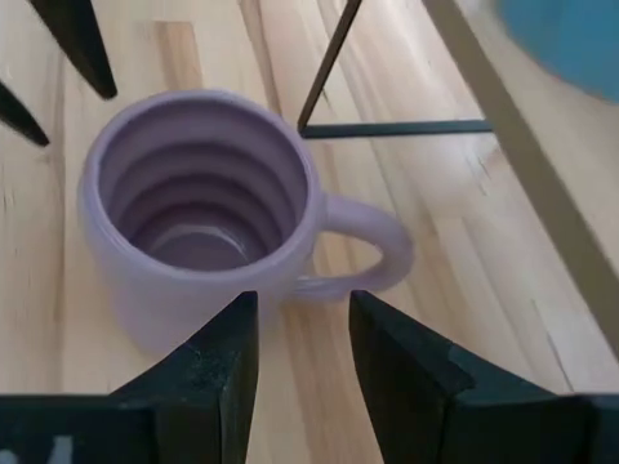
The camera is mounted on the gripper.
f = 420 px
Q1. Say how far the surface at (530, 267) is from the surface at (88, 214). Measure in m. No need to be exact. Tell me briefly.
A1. approx 0.29 meters

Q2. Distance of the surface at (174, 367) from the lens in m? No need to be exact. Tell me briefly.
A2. About 0.06 meters.

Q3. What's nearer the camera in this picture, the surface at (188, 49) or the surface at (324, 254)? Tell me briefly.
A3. It looks like the surface at (324, 254) is nearer.

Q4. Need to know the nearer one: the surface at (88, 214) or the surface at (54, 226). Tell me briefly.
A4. Going with the surface at (88, 214).

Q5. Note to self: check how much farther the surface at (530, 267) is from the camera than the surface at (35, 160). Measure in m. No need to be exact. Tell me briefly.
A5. Just about 0.07 meters.

